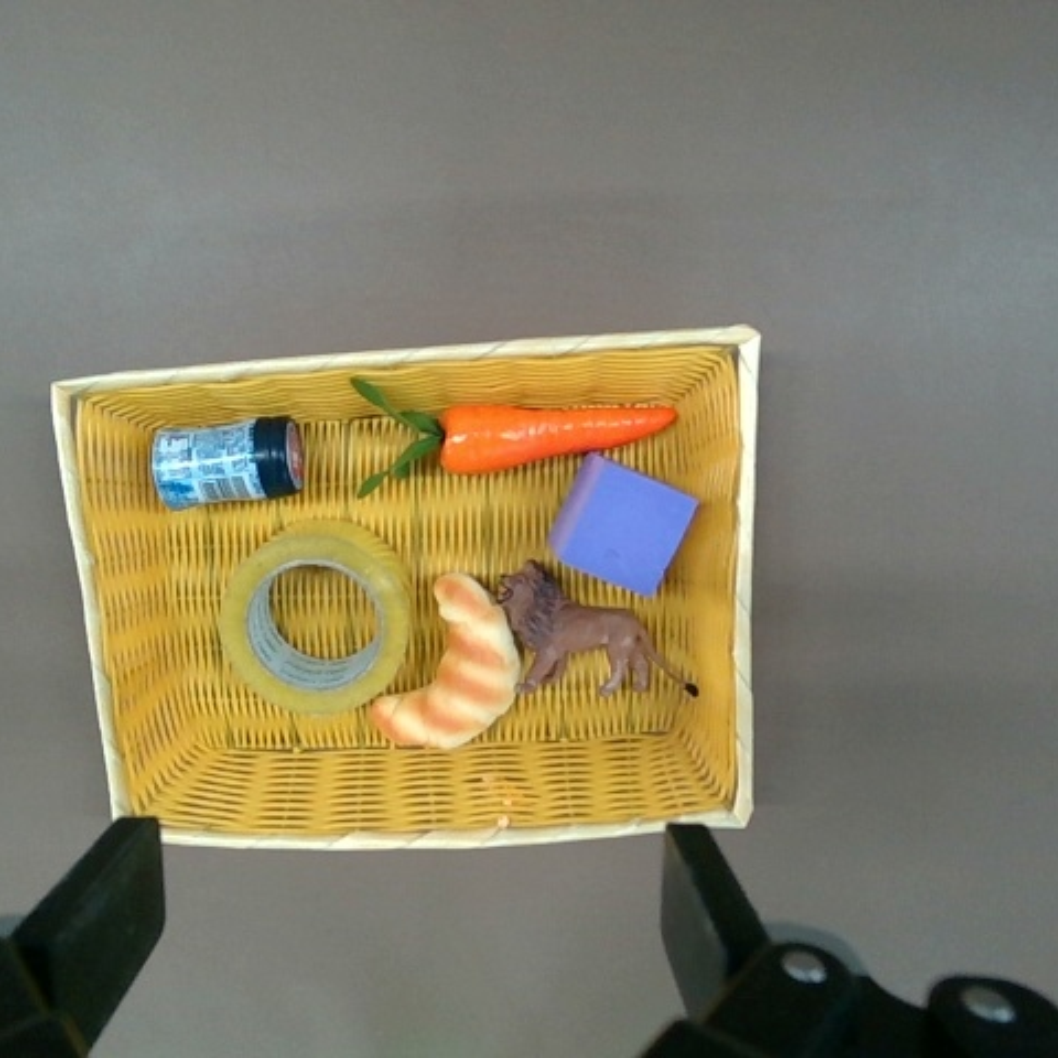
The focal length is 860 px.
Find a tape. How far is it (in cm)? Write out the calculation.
Pixel: (298, 682)
Endpoints: (315, 521), (315, 713)
Apparent size = 713 - 521 = 192 px
Real size: about 11.5 cm
Distance = focal length * real size / apparent size = 860 * 11.5 / 192 = 51.5 cm
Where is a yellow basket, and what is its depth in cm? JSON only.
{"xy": [234, 770], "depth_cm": 55.3}
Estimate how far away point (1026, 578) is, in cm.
53.9
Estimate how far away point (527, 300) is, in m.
0.517
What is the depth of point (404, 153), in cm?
50.4
